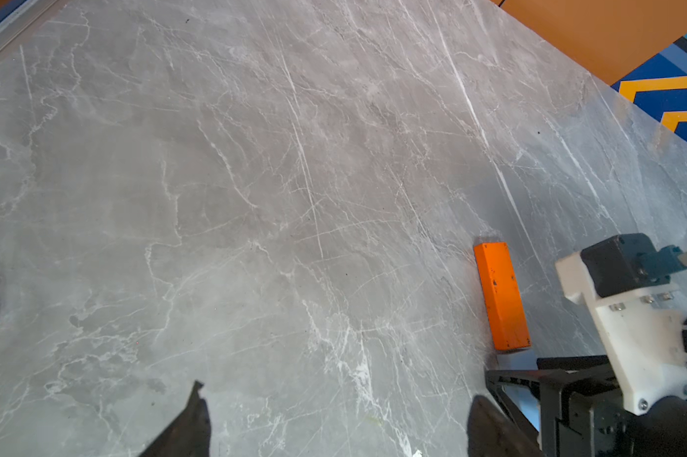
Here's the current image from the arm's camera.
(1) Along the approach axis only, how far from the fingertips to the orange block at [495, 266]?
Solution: 195 millimetres in the pointing direction.
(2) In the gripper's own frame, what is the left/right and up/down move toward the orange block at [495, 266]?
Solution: The gripper should go 141 millimetres right and 80 millimetres down.
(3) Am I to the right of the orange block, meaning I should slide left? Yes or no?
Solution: no
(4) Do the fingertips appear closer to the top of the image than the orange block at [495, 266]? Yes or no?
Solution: No.
